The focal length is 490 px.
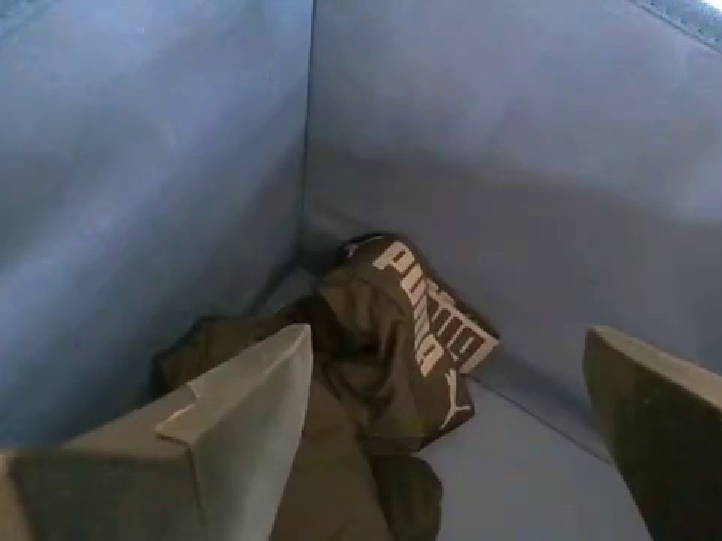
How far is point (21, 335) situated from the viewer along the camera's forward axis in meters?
0.153

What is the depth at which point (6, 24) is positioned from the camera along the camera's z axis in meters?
0.103

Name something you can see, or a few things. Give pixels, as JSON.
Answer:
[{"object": "black garment", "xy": [385, 353]}]

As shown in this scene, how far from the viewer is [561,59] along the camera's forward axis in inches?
6.12

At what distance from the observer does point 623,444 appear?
0.087 metres

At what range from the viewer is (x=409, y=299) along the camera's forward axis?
0.250 m

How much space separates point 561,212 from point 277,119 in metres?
0.127

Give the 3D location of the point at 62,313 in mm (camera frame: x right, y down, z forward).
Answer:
(-94, 14, 162)

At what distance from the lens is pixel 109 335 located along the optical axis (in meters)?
0.190

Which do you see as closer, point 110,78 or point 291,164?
point 110,78

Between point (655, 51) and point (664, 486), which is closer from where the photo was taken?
point (664, 486)

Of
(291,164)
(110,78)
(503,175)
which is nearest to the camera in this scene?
(110,78)

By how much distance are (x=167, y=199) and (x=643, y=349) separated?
154mm

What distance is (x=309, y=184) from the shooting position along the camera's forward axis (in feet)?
0.845

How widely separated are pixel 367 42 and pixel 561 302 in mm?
152

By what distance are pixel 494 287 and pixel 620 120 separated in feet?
0.363

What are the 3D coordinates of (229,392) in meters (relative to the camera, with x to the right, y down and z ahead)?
(-0.019, 0.018, 0.073)

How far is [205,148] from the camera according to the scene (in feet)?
0.585
